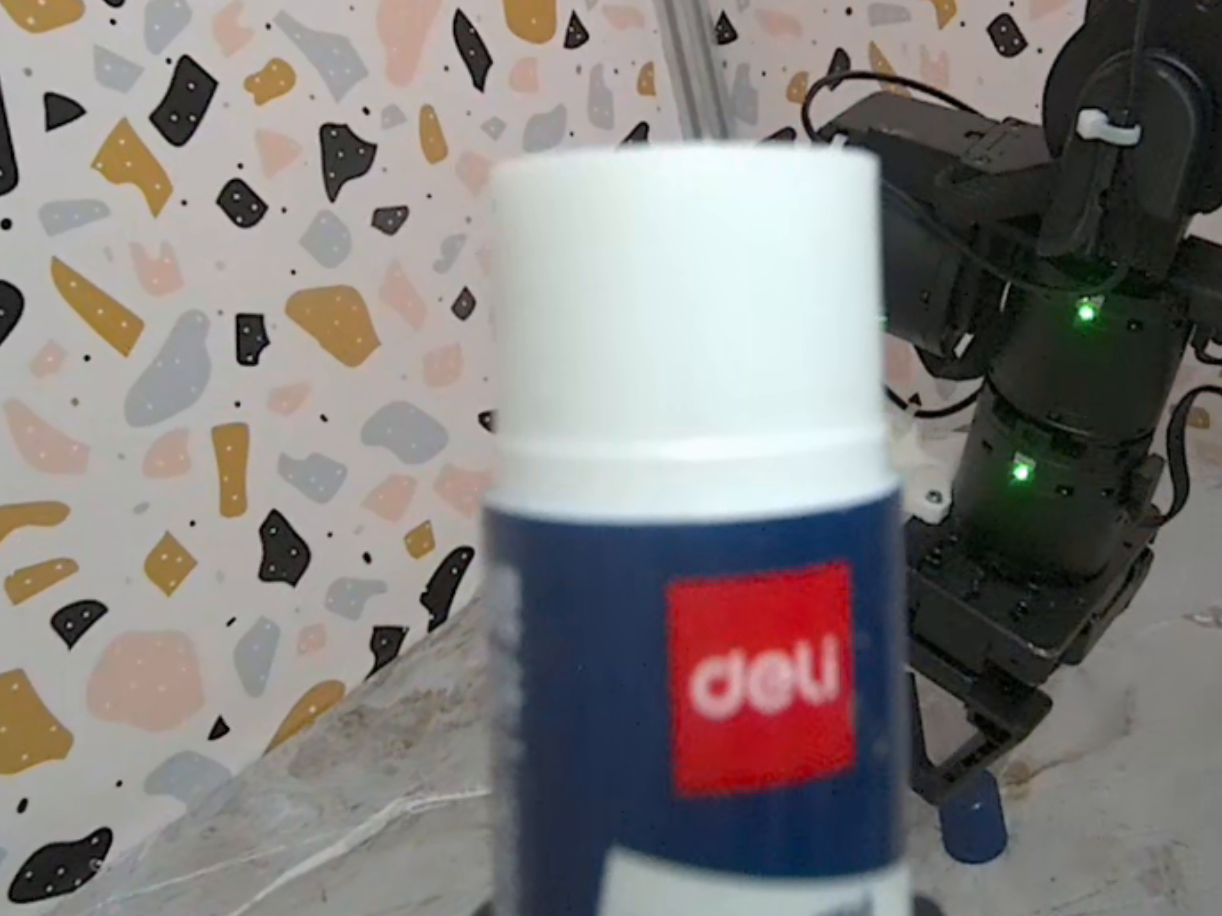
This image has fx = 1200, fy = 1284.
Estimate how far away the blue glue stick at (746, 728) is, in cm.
6.6
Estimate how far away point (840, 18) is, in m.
0.846
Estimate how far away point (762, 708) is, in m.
0.062
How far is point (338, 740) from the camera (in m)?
0.649
